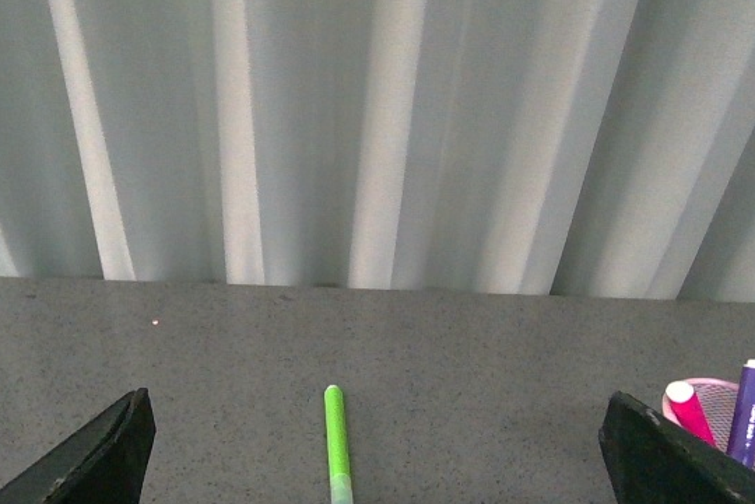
In the hand cam, gripper up or down to aim squarely at the lime-green marker at (x=336, y=422)? down
How far is it, along the gripper's heading, from the fingertips to the lime-green marker at (x=336, y=422)? ~268 mm
How much do the fingers need to go left or right to get in line with the pink pen at (x=680, y=392)? right: 241 mm
How far must I push the gripper forward so the fingertips line up with the pink pen at (x=680, y=392)? ~221 mm
